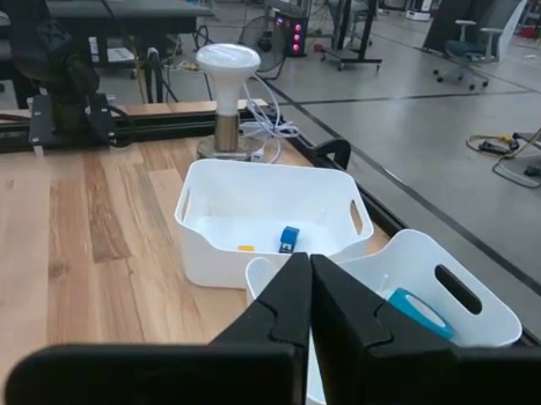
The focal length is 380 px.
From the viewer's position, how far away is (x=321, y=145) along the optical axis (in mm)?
659

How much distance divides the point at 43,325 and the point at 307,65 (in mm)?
5106

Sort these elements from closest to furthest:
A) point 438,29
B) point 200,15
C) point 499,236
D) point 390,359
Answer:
point 390,359 → point 200,15 → point 499,236 → point 438,29

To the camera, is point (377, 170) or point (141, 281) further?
point (377, 170)

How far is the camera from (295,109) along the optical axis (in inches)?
143.39

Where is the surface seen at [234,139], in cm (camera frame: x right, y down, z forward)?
(-5.9, -10.4, 62.4)

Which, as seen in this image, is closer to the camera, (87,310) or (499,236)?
(87,310)

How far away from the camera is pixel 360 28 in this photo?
5.631 m

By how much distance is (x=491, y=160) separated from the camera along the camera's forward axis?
3.139m

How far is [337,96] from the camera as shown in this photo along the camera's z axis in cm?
408.2

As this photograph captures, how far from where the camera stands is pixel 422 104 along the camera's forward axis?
13.633ft

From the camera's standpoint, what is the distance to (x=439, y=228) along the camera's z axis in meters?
2.205

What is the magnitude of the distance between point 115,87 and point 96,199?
315.0 centimetres

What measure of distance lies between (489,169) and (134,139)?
305.3 centimetres

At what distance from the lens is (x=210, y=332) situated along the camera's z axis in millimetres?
353

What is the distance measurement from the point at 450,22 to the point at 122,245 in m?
6.119

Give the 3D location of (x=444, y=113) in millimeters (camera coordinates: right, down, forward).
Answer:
(1833, -934, 3965)

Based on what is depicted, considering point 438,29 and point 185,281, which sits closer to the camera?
point 185,281

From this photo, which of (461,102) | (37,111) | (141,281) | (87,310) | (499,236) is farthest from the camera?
(461,102)

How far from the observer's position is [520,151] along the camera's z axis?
329.1 cm

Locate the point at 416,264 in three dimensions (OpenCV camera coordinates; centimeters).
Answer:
(14.9, 6.3, 38.5)

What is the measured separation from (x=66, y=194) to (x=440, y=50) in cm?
617.2

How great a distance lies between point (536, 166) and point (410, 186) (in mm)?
1399
